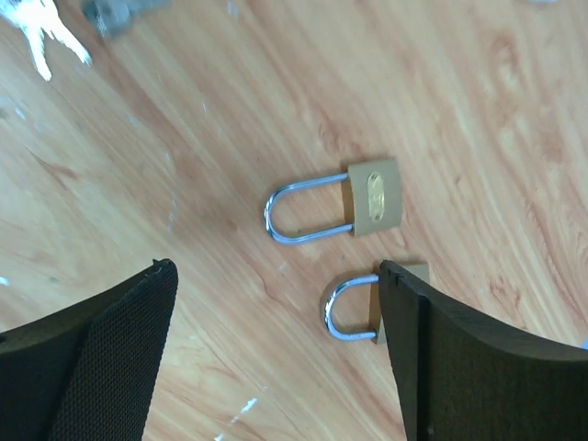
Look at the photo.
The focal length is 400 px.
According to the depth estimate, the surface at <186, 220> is 26.6 centimetres from the camera.
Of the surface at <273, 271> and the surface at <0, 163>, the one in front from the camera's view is the surface at <0, 163>.
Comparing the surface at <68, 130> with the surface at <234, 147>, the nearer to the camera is the surface at <68, 130>.
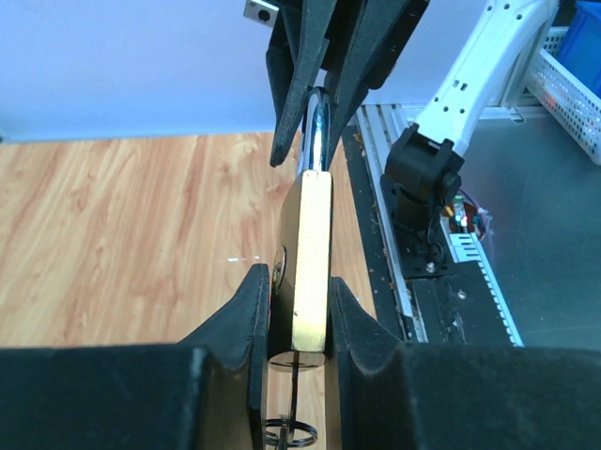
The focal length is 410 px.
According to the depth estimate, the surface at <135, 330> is 48.5 centimetres from the camera.
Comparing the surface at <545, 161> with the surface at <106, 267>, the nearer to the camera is the surface at <106, 267>.
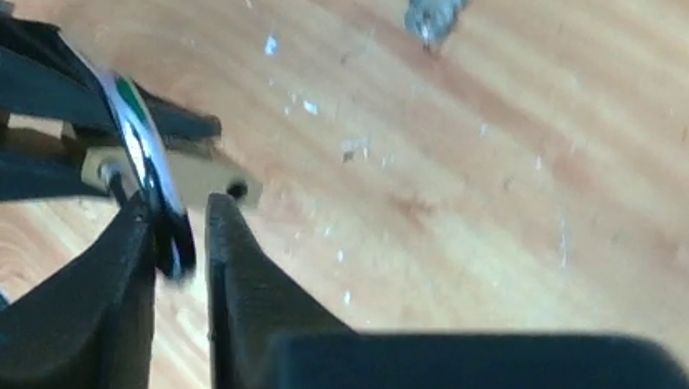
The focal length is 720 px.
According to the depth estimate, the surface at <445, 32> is 36.9 centimetres from the camera.
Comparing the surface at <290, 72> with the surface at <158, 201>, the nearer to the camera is the surface at <158, 201>.
